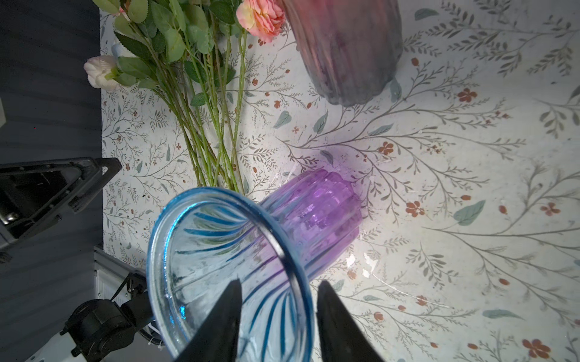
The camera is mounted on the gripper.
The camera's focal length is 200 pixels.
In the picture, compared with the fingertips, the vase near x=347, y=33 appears higher.
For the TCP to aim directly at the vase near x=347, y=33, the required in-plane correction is 5 cm to the right and 11 cm up.
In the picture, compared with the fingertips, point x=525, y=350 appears lower.
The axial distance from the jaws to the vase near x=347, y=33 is 11 cm.
